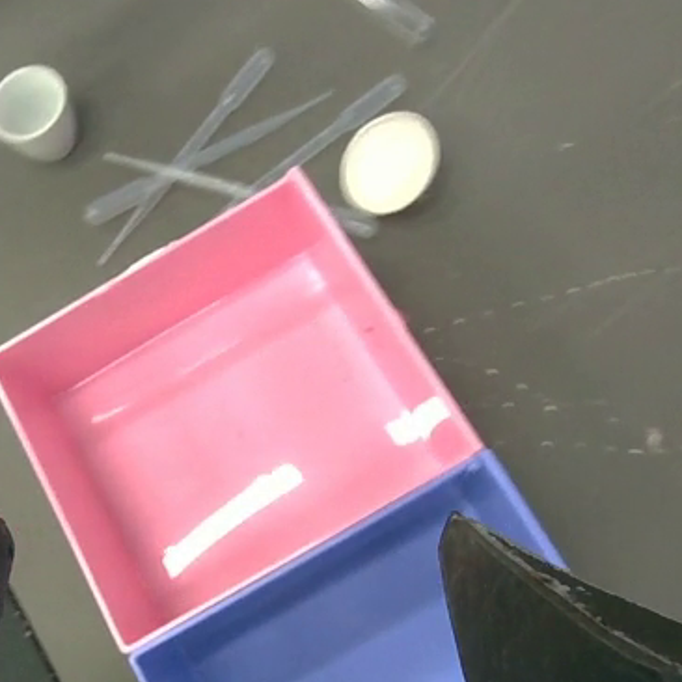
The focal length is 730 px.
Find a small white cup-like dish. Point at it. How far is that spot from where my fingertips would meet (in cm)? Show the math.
Where the fingertips would meet: pixel (223, 539), depth ~ 14.9 cm
Small white cup-like dish: pixel (28, 109), depth ~ 41.9 cm
Forward = object depth - fingertip depth = 41.9 - 14.9 = 27.0 cm
Right of the fingertips ~ -11.9 cm
Down from the fingertips ~ -21.1 cm
Distance = sqrt(forward**2 + right**2 + down**2) = sqrt(27.0**2 + (-11.9)**2 + (-21.1)**2) = 36.3 cm
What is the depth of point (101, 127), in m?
0.432
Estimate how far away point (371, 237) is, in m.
0.389
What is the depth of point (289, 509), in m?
0.365
